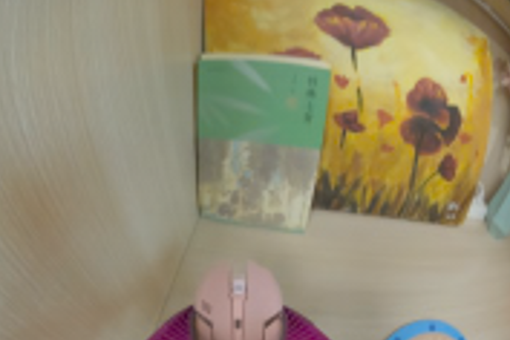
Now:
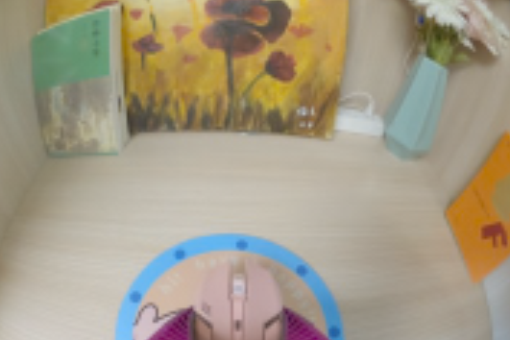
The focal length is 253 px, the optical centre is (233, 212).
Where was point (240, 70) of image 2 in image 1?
[422, 167]
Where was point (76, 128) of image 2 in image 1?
[259, 196]
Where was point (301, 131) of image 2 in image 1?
[446, 221]
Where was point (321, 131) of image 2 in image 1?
[457, 221]
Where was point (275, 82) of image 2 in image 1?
[441, 180]
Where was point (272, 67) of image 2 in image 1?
[443, 168]
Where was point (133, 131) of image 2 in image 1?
[314, 207]
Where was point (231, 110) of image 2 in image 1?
[407, 202]
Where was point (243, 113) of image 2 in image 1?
[414, 205]
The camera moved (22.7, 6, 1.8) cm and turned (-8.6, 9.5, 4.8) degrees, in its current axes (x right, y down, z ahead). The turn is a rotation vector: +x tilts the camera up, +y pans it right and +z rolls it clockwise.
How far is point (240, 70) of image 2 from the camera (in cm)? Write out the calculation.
In image 1: (422, 167)
Lens distortion: too large to triangulate
Estimated depth ≈ 32.2 cm
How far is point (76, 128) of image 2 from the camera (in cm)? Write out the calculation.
In image 1: (259, 196)
Lens distortion: too large to triangulate
Estimated depth ≈ 33.2 cm
